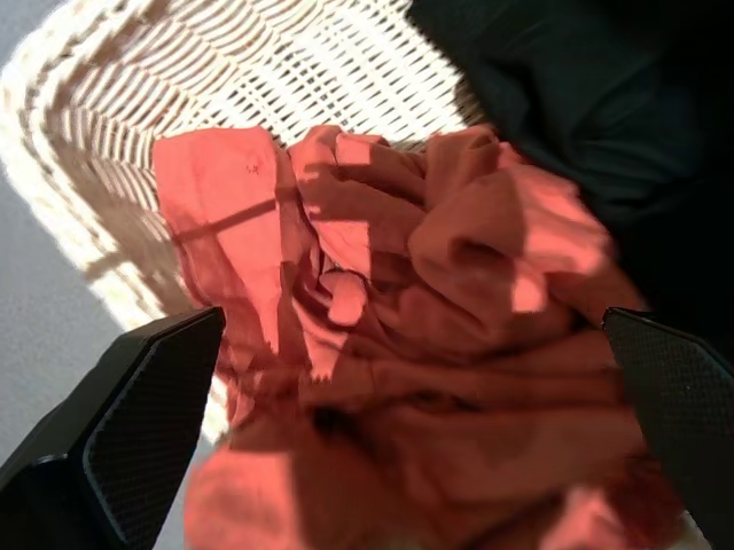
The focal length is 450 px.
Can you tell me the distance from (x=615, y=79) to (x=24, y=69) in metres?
0.196

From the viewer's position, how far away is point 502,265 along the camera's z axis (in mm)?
158

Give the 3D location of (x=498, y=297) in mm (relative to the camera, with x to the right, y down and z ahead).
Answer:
(47, 7, 157)

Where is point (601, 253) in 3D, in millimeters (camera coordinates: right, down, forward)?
(81, -8, 152)

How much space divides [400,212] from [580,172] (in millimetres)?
66

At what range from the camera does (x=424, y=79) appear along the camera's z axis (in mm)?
202

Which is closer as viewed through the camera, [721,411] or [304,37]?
[721,411]

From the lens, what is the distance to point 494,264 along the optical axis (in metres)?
0.158

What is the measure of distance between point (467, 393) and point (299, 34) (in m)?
0.169

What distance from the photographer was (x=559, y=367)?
0.162m

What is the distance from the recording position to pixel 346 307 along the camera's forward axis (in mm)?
179

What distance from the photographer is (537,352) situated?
0.539ft

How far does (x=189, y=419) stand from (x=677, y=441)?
0.308ft

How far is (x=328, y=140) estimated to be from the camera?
0.611ft

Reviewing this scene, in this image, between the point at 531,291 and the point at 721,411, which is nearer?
the point at 721,411

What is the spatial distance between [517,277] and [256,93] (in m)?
0.142

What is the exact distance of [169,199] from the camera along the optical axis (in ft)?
0.590

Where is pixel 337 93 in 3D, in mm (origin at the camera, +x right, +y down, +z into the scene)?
(-12, -84, 203)

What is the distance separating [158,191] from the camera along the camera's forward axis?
0.181 metres

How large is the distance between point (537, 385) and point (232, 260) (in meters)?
0.125

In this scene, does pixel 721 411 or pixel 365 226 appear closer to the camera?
pixel 721 411
